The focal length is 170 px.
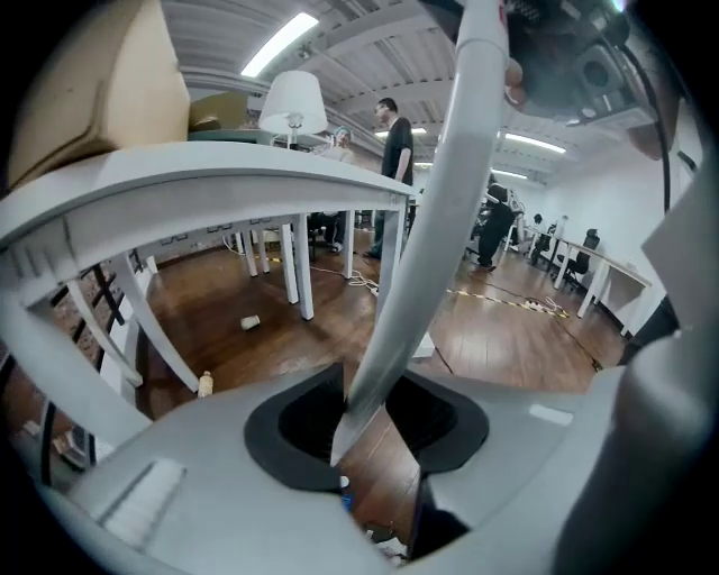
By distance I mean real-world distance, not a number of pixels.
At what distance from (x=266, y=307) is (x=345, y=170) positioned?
3.828ft

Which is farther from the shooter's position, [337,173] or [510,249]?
[510,249]

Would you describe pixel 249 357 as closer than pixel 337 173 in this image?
No

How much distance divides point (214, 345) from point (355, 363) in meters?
0.811

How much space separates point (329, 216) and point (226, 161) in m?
2.071

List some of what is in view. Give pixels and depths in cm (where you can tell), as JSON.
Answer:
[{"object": "small bottle", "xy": [207, 384]}, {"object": "white pole", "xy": [433, 213], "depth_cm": 5.5}, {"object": "cup", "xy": [249, 321], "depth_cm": 90.6}]

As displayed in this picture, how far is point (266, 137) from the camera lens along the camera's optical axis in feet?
0.867

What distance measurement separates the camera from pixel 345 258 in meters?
1.537

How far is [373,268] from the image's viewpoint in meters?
1.849

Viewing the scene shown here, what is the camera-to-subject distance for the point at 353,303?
48.92 inches

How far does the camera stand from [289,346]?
841 mm

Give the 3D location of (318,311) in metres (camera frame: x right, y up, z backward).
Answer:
(-0.285, -0.202, -1.136)

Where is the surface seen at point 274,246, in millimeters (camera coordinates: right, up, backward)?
(-1250, 527, -2305)

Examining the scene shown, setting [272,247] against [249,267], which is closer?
[249,267]

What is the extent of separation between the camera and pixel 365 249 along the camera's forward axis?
97.44 inches

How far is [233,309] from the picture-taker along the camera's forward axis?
106.0 cm

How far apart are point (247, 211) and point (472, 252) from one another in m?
3.207

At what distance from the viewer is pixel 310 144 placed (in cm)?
268.4
